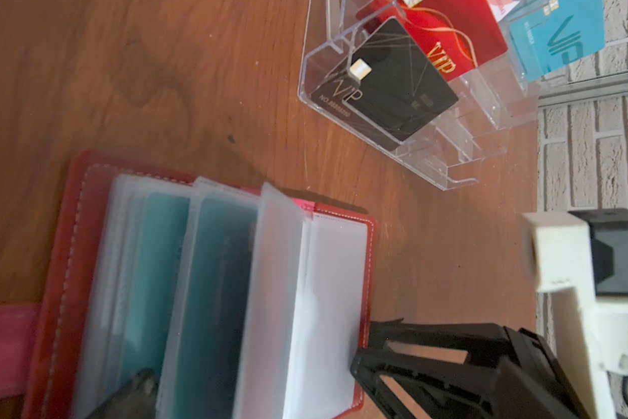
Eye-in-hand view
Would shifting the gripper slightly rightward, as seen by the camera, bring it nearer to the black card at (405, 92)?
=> yes
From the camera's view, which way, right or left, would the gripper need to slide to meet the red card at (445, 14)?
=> right
